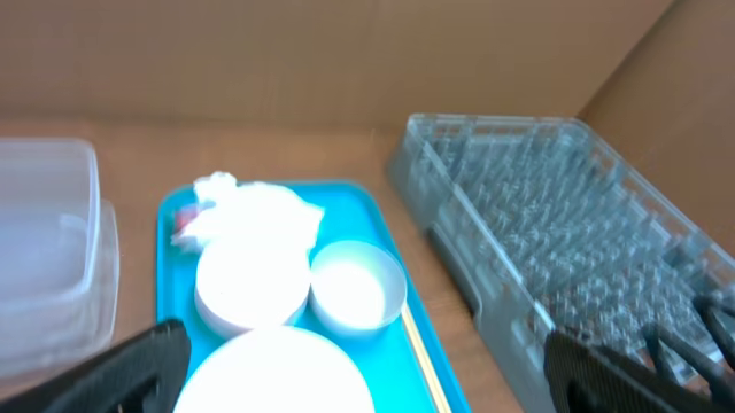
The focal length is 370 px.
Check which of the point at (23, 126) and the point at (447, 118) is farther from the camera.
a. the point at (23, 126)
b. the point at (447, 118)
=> b
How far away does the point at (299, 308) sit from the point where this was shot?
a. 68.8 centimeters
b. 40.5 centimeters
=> b
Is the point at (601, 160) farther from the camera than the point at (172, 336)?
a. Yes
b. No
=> a
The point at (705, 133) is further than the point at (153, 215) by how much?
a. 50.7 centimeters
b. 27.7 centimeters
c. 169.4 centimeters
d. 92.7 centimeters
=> b
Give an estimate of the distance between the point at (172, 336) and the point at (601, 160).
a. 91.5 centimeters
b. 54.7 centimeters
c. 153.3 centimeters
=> a
